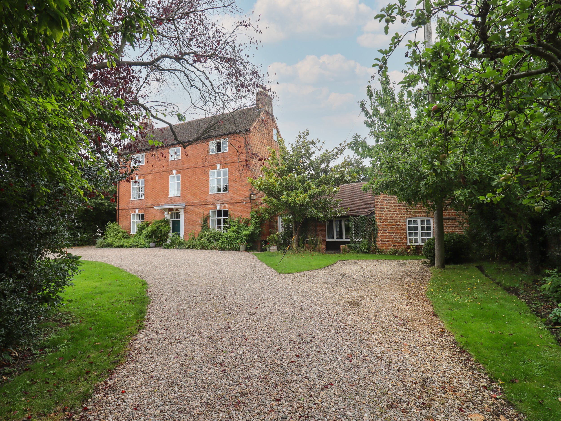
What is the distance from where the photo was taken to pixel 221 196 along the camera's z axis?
20438 millimetres

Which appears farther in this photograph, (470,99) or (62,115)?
(470,99)

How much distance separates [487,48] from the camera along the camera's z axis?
266 centimetres

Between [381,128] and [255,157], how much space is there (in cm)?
1293

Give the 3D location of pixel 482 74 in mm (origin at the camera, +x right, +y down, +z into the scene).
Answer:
(1737, -1173, 2406)

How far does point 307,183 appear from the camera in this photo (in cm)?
1639

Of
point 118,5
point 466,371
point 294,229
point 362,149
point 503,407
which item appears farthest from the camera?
point 362,149

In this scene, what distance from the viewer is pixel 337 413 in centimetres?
310

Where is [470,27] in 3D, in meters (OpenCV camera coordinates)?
(2.10, -2.02, 3.07)

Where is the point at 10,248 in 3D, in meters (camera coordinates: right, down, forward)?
(-3.85, 0.54, 3.99)

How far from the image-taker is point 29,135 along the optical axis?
2.80 meters

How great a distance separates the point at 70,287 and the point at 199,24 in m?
7.81

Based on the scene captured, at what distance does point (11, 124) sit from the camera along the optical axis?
2682 millimetres

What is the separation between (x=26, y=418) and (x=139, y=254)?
1509 centimetres

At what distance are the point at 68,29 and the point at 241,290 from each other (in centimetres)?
748

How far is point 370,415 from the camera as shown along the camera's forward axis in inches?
120

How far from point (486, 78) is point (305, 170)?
47.2 ft

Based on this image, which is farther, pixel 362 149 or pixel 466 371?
pixel 362 149

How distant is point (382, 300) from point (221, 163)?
16.2 metres

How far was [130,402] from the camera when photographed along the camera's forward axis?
3.27 metres

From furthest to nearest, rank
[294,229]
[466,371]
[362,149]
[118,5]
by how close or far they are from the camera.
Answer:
[362,149] → [294,229] → [118,5] → [466,371]

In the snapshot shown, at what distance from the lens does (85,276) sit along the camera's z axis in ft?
30.6

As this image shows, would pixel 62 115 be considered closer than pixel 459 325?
Yes
